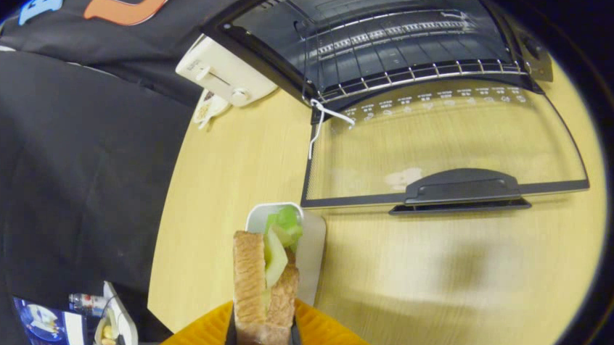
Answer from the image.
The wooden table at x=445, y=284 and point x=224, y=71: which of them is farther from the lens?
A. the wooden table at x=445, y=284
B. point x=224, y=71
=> B.
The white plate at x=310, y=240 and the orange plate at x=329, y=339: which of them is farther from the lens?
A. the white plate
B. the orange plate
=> A.
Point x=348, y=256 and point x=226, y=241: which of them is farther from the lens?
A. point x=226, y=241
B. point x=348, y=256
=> A.
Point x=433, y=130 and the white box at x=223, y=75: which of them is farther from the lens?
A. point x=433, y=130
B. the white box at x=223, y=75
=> B.
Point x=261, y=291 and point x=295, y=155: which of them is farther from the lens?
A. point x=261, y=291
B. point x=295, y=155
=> B.
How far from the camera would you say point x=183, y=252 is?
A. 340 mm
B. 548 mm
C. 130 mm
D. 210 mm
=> A.
